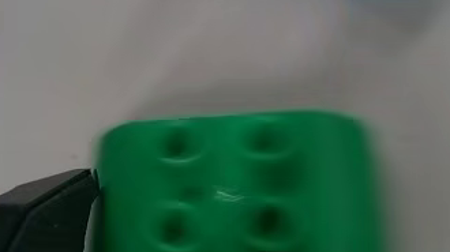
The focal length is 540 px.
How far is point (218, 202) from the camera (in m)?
0.097
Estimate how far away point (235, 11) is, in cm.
13.9
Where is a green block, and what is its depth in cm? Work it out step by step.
Location: (240, 199)
Endpoints: (99, 203), (380, 195)
Size in pixels = √((380 − 99)² + (203 − 195)²) = 281 px
Real size ≈ 5.4 cm
Distance = focal length × real size ÷ size in pixels = 540 × 5.4 ÷ 281 = 10.4 cm
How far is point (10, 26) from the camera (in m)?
0.142
